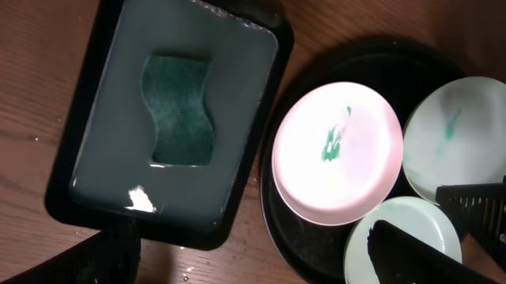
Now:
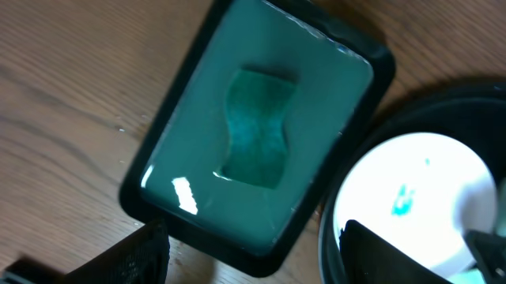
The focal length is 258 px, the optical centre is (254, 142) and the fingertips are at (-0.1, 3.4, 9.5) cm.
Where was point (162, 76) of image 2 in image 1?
[69, 75]
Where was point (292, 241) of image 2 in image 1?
[235, 210]
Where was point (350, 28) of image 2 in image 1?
[249, 2]
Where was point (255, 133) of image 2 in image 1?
[178, 115]
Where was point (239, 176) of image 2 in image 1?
[171, 159]
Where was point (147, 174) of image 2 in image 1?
[75, 178]
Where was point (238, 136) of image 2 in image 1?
[162, 121]
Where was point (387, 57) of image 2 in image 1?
[285, 26]
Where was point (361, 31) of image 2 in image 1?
[257, 3]
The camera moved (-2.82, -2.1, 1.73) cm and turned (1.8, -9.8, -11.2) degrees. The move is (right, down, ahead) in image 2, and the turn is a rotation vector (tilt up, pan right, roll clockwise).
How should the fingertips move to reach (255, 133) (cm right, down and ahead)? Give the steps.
In image 1: (178, 115)
Lens distortion: small
Without the rotation = (178, 115) rotated by (-1.8, 9.8, 11.2) degrees = (230, 114)
Disparity in x = 230 - 255 = -25 px
Pixels from centre = 230 - 254 = -24 px
Depth = (focal length * move right - pixels from centre * move ahead) / disparity = (258 * (-2.82) - (-24) * 1.73) / (-25) = (-727.56 - (-41.52)) / (-25) = -686.04 / (-25) = 27.4 cm
Right of the camera = (x - centre x) * depth / focal length = (255 - 254) * 27.4 / 258 = 0.1 cm
Down from the camera = (y - centre y) * depth / focal length = (133 - 142) * 27.4 / 258 = -1.0 cm
From the fingertips = (right, down, depth) - fingertips = (0.1, -1.0, 27.4) - (-0.1, 3.4, 9.5) = (0.2, -4.4, 17.9) cm
Is that point where the fingertips would close? no
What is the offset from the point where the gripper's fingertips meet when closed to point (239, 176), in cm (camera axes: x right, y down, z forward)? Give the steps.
In image 1: (171, 159)
Lens distortion: small
Without the rotation = (171, 159) rotated by (-1.8, 9.8, 11.2) degrees = (215, 155)
Disparity in x = 215 - 239 = -24 px
Pixels from centre = 215 - 254 = -39 px
Depth = (focal length * move right - pixels from centre * move ahead) / disparity = (258 * (-2.82) - (-39) * 1.73) / (-24) = (-727.56 - (-67.47)) / (-24) = -660.09 / (-24) = 27.5 cm
Right of the camera = (x - centre x) * depth / focal length = (239 - 254) * 27.5 / 258 = -1.6 cm
Down from the camera = (y - centre y) * depth / focal length = (176 - 142) * 27.5 / 258 = 3.6 cm
From the fingertips = (right, down, depth) - fingertips = (-1.6, 3.6, 27.5) - (-0.1, 3.4, 9.5) = (-1.5, 0.2, 18.0) cm
Is that point where the fingertips would close? no
